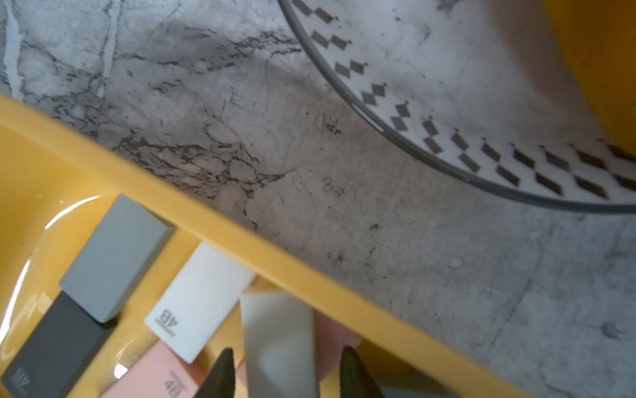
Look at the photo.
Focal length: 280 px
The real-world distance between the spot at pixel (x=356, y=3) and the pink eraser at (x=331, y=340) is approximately 5 inches.
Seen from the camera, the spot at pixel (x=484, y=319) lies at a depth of 5 inches.
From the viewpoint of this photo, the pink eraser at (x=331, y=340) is 4 inches away.
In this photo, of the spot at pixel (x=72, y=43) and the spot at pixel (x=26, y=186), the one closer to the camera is the spot at pixel (x=26, y=186).
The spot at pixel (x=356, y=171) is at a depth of 5 inches.
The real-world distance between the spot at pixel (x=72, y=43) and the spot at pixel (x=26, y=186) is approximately 3 inches.
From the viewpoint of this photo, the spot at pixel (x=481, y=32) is 5 inches away.
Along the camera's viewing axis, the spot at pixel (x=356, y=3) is 5 inches out.
